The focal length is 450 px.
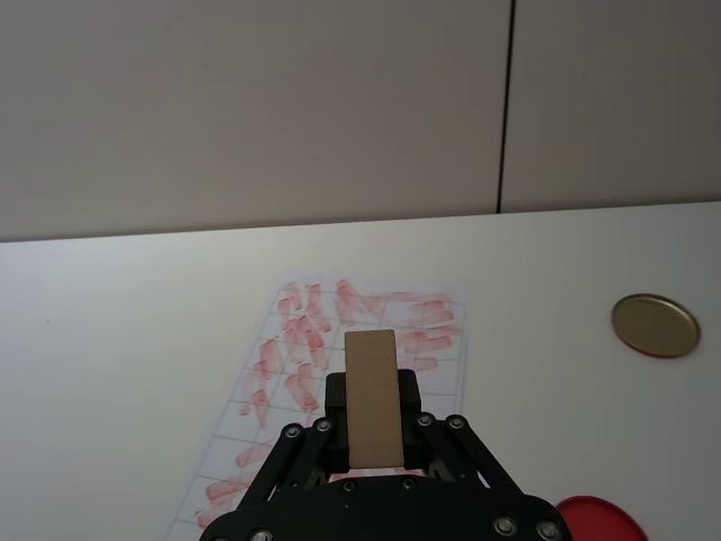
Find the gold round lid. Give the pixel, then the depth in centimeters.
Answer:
[655, 325], 37.0 centimeters

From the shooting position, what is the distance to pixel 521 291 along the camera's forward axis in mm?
419

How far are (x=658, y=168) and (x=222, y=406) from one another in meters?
0.495

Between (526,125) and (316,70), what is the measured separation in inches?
8.48

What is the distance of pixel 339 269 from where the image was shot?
1.558ft

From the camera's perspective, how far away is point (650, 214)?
0.461 meters

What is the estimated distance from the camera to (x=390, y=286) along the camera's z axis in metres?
0.448

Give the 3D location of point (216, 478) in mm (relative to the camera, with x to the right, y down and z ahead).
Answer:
(-110, 161, 342)

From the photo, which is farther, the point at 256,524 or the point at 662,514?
the point at 662,514

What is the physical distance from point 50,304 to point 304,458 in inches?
20.05

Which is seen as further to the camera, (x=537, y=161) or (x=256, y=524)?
(x=537, y=161)

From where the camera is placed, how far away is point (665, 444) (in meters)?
0.309

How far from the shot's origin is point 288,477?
0.430 feet

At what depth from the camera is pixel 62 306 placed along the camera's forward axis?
508 mm

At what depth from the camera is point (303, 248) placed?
1.661 ft

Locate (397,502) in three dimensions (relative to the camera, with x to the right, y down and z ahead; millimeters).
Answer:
(9, 56, 107)

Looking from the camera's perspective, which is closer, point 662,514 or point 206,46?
point 662,514

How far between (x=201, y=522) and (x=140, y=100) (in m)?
0.410

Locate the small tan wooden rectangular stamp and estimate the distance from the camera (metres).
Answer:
(372, 398), 0.152 metres
